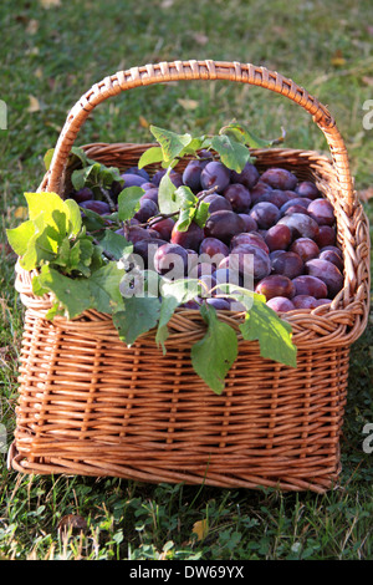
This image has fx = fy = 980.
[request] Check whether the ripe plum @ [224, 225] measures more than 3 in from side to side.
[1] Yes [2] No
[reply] [2]
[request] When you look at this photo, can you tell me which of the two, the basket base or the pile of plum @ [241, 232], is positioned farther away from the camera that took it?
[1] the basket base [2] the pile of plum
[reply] [2]
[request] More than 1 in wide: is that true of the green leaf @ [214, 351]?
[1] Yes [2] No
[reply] [1]
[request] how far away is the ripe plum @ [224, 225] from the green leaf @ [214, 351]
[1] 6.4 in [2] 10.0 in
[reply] [2]
